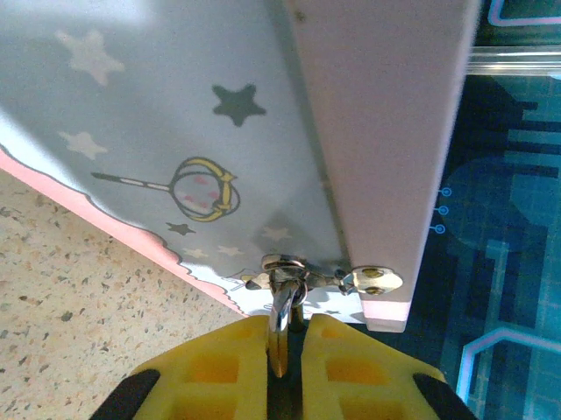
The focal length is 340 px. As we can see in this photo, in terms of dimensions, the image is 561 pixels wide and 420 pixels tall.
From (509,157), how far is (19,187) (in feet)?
2.428

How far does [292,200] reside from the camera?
6.7 centimetres

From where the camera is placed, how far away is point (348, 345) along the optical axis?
2.87 inches

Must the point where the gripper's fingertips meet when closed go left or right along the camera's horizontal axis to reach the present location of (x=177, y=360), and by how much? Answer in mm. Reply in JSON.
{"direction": "left", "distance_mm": 22}

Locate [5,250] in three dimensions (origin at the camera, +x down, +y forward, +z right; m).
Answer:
(0.011, 0.092, -0.075)

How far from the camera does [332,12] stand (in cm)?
3.5

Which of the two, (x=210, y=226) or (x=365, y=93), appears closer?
(x=365, y=93)

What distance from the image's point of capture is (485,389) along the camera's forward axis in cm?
55.6

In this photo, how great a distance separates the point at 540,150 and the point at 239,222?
2.400ft

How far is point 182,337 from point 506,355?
1.964 feet

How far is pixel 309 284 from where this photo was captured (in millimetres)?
101

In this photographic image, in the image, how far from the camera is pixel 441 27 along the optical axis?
1.33 inches

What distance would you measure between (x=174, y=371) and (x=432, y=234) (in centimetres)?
65.9

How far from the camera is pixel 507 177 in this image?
0.624 m

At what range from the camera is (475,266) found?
1.989ft

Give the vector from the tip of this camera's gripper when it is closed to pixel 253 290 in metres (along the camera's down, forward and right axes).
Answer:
(-0.005, 0.029, -0.011)

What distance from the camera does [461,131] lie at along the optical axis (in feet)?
2.210

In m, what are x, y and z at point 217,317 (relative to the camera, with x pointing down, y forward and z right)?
(0.064, 0.201, -0.037)

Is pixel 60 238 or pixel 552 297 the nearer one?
pixel 60 238

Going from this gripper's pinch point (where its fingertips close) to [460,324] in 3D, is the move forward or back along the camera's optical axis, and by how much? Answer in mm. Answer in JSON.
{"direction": "forward", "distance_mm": 499}

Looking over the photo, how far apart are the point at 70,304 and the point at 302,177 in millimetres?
98

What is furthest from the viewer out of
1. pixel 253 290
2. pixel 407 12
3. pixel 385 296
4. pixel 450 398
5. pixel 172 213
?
pixel 253 290

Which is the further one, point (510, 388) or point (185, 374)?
point (510, 388)

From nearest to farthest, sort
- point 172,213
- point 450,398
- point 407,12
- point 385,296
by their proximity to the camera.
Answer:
point 407,12
point 450,398
point 172,213
point 385,296

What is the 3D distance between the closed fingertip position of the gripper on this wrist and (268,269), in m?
0.018

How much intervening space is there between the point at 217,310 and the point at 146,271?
6.9 centimetres

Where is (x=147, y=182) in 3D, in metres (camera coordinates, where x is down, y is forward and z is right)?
(-0.006, 0.071, -0.028)
